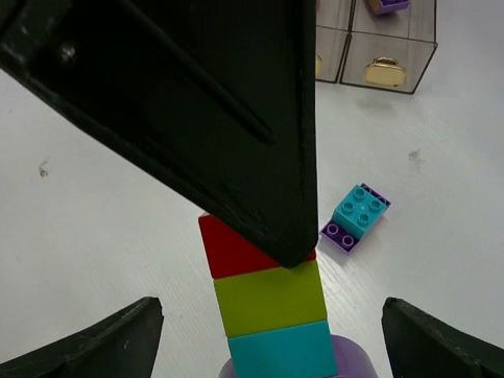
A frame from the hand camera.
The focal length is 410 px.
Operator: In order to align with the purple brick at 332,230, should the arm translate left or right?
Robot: right
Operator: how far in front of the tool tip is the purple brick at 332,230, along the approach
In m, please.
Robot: 0.161
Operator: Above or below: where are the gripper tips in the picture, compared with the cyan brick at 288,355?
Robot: above
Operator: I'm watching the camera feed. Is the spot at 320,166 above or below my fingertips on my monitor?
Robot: above
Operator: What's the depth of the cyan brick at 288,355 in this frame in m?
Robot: 0.126
